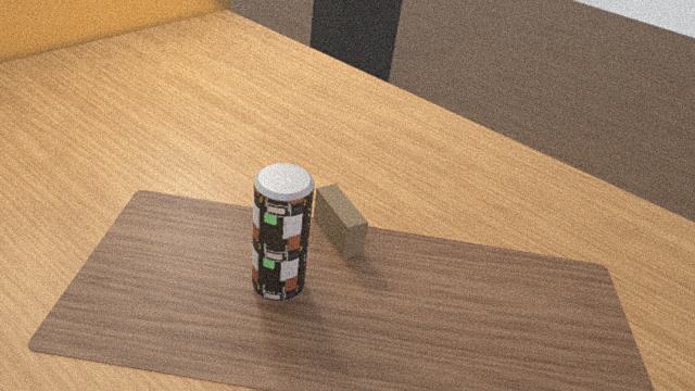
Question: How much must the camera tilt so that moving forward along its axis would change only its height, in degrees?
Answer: 53°

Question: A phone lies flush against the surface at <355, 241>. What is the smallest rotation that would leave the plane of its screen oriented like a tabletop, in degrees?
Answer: 90°

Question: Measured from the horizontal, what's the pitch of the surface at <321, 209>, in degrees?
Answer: 90°

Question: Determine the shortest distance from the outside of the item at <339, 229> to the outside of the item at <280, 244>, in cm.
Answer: 5.2 centimeters

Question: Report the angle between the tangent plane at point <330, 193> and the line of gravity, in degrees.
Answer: 89°

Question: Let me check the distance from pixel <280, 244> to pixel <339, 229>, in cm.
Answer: 11.2 centimeters

